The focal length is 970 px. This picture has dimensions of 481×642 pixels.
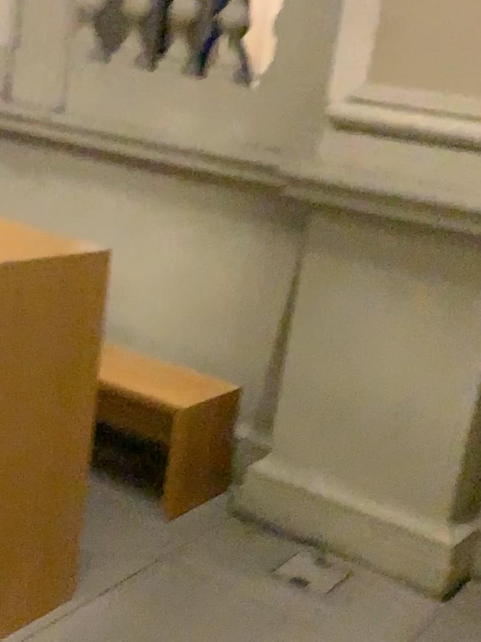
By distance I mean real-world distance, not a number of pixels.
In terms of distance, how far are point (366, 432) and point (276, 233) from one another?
0.85 metres

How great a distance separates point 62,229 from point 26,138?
42 centimetres

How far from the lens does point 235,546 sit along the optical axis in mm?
3427

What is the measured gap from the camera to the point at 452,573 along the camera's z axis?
327 centimetres

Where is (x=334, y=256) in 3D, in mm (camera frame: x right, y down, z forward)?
(321, -220, 3329)

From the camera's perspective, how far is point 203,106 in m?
4.04

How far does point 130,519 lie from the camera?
3492 millimetres

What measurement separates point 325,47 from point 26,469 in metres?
1.99

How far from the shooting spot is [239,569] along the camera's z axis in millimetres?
3257

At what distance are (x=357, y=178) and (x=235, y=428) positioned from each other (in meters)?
1.14

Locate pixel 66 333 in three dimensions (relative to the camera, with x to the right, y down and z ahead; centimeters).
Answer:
(-46, 3, 254)

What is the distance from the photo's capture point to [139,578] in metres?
3.08

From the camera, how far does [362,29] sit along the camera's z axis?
3.24m

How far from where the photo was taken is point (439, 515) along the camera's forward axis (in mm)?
3236

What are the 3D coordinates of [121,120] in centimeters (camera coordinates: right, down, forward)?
(-51, -87, 420)

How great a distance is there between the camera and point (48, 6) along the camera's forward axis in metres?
4.37
